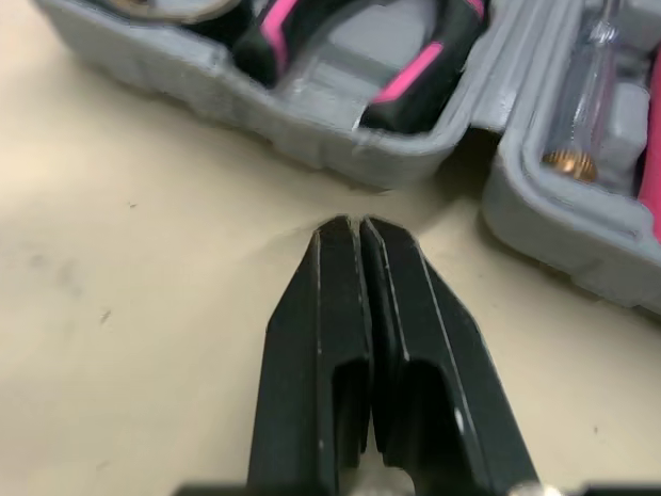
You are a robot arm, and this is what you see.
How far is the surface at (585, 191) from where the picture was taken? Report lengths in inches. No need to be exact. 4in.
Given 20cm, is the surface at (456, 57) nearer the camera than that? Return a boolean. True
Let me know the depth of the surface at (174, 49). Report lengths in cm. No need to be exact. 10cm.
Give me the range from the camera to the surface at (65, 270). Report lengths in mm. 104mm.
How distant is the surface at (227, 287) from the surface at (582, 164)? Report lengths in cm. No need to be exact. 9cm.
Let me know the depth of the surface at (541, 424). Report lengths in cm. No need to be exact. 8cm.
